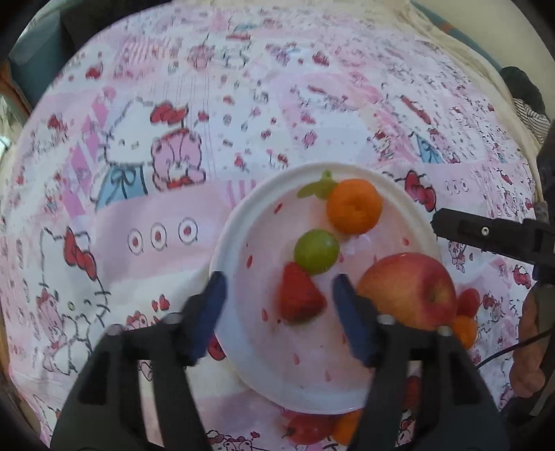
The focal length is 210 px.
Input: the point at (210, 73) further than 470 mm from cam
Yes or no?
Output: no
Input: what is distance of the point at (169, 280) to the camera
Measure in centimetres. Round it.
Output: Approximately 13 cm.
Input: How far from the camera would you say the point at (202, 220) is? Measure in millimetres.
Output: About 143 mm from the camera.
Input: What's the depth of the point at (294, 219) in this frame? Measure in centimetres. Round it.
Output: It's roughly 17 cm from the lens.
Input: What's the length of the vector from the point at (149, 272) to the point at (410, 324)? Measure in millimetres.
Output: 173 mm or so.
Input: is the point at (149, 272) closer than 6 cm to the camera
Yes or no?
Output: no
